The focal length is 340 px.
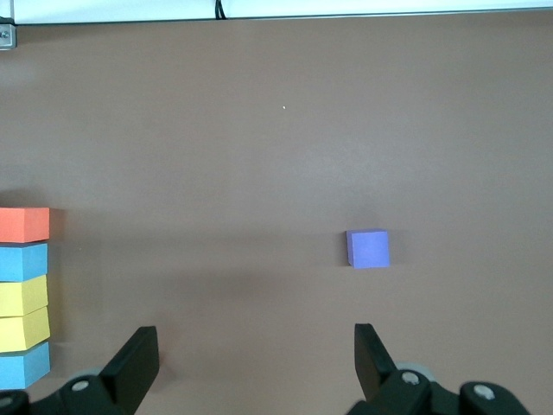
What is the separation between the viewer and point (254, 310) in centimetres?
62.9

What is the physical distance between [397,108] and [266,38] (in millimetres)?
270

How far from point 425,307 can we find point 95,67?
76.0 centimetres

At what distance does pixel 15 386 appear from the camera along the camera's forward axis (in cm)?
58.5

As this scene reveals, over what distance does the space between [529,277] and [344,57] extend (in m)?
0.522

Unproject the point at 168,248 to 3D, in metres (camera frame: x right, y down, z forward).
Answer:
(-0.209, 0.075, 0.631)

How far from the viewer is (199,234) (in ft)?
2.058

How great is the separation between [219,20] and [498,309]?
2.423 feet

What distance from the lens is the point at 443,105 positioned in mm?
596

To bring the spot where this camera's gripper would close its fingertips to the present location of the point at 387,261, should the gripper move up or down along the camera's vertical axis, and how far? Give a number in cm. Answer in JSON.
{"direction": "down", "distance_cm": 2.8}

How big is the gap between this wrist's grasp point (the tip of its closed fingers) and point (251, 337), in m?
0.504

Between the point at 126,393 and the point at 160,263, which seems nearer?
the point at 126,393

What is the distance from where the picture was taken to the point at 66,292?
2.111 ft

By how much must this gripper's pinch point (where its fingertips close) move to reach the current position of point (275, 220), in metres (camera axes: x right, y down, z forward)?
(0.004, -0.038, 0.456)

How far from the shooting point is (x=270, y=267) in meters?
0.624

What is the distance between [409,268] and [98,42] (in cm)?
71.4

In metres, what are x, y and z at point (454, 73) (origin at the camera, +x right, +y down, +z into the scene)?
(0.313, -0.241, 0.592)

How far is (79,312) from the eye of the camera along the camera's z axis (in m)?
0.644

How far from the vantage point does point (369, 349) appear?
124mm

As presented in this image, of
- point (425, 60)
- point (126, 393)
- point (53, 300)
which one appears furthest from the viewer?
point (53, 300)

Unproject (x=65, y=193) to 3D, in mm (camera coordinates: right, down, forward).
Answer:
(-409, -30, 635)

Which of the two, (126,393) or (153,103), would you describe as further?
(153,103)

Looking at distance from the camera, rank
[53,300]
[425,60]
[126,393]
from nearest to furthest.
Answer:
[126,393]
[425,60]
[53,300]

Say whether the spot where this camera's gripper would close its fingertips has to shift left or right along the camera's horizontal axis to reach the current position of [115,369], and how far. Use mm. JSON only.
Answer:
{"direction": "left", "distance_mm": 45}

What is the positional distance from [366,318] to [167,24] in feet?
2.157

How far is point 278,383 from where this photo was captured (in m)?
0.632
